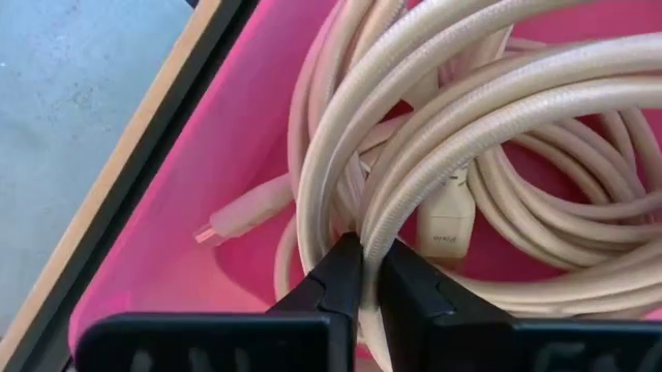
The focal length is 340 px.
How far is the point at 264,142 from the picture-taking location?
0.443ft

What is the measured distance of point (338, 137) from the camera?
0.290ft

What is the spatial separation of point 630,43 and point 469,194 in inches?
2.07

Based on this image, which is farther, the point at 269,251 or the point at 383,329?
the point at 269,251

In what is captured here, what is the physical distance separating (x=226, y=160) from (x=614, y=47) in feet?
0.38

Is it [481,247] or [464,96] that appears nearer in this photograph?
[464,96]

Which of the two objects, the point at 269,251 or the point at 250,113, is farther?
the point at 269,251

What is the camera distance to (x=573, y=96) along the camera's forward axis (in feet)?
0.24

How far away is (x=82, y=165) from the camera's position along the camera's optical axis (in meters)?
1.04

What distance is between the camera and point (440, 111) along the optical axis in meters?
0.08

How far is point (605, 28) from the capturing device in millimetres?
126

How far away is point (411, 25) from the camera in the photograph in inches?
3.05

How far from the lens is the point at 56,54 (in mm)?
993

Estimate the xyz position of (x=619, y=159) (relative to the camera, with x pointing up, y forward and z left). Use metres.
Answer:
(0.010, 0.113, -0.097)

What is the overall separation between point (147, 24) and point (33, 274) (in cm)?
92.7

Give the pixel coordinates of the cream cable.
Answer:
(374,229)

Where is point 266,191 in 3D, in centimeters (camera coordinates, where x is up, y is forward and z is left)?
(-0.1, 12.5, 2.5)

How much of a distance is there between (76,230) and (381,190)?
0.428 ft
